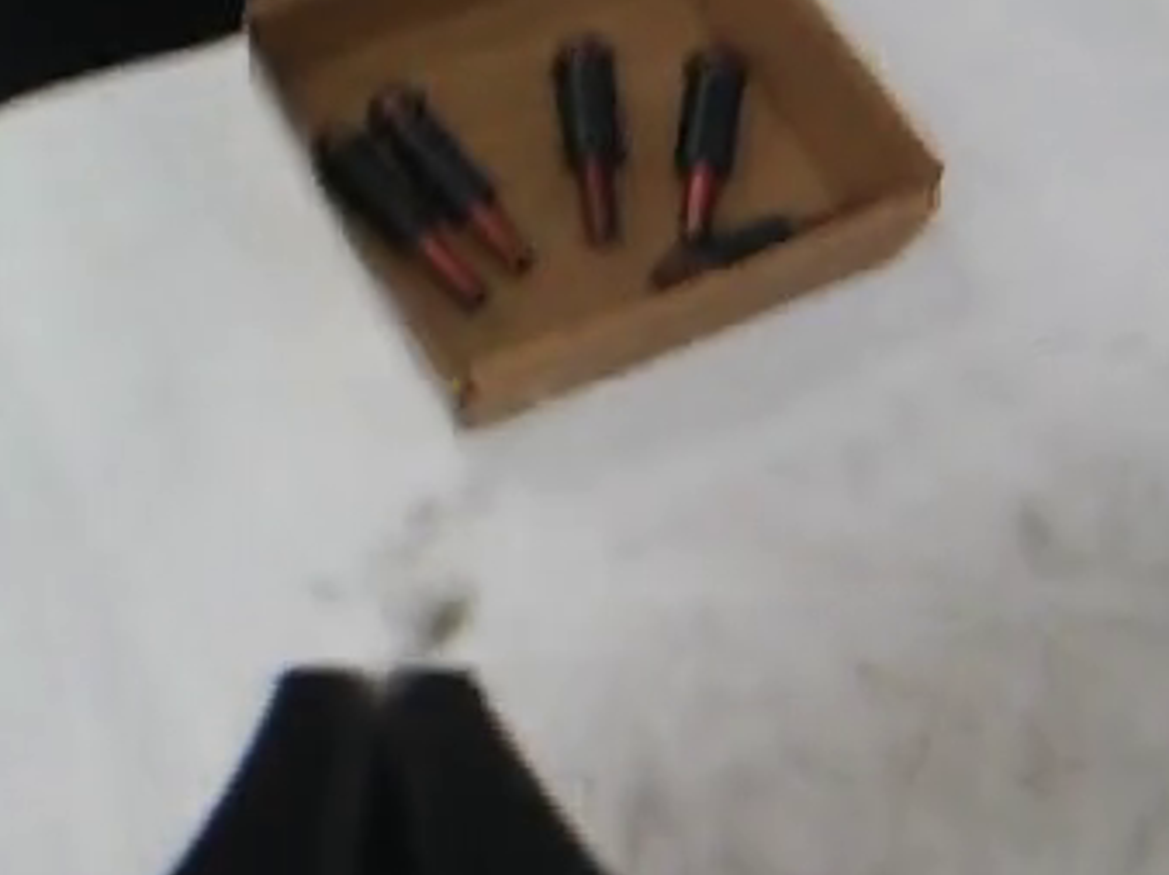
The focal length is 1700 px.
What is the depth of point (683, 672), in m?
0.47
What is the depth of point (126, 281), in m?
0.55
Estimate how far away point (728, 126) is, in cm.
55.9
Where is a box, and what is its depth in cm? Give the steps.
Pixel: (689, 316)
Edges: (342, 219), (828, 18)
Size in the image = √((828 - 342)² + (219 - 18)²) = 526 px
Real size ≈ 16.9 cm
Depth = focal length · real size / size in the image = 1700 · 16.9 / 526 = 54.6 cm
